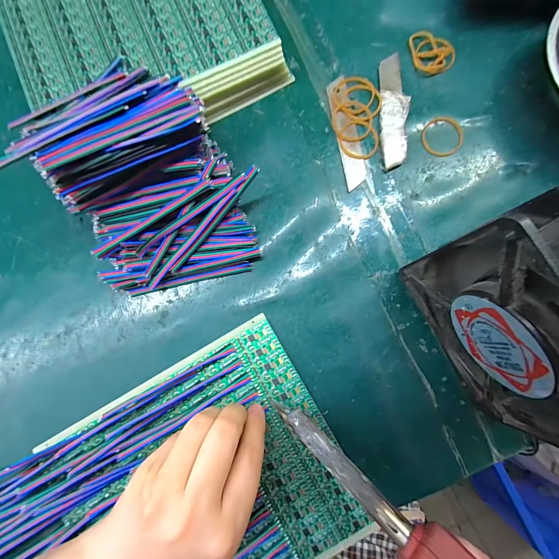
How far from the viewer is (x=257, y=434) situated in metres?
0.192

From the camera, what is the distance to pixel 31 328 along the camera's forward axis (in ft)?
0.785

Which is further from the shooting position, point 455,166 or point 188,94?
point 455,166

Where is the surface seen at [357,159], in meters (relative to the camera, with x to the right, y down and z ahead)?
(0.063, -0.097, 0.247)

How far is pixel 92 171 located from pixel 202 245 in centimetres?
8.2

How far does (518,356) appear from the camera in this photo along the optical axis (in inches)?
6.01

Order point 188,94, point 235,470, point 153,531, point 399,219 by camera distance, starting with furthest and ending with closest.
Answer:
point 399,219
point 188,94
point 235,470
point 153,531

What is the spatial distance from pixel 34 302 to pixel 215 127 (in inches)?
8.00

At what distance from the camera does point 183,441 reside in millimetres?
169

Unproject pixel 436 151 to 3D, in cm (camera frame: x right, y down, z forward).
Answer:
(12.6, -10.4, 24.7)

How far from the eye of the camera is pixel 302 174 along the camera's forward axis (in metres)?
0.246

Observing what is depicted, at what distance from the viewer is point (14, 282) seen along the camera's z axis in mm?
244

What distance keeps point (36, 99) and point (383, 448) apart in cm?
36.7

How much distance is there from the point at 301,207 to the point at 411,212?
0.087 metres

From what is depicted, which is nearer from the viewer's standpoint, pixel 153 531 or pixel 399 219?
pixel 153 531

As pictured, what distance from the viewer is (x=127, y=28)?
0.241 m

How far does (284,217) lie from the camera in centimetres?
24.2

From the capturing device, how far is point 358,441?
219mm

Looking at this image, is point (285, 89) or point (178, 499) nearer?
point (178, 499)

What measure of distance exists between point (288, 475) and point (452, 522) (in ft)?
3.223

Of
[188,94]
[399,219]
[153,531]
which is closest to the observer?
[153,531]

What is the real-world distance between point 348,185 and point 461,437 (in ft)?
0.666

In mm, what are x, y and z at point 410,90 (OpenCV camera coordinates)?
(109, -157, 253)
